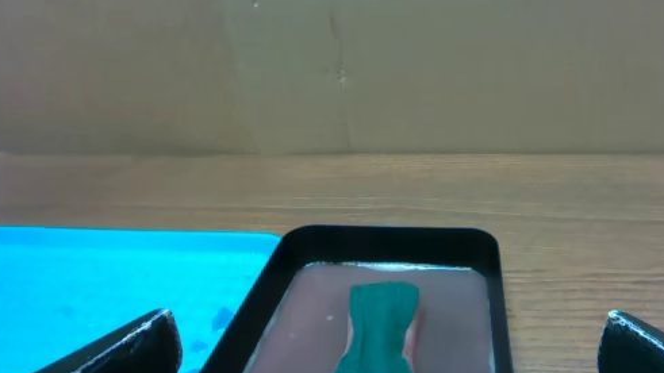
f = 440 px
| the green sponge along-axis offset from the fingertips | 15.6cm |
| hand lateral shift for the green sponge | 0.7cm to the left |
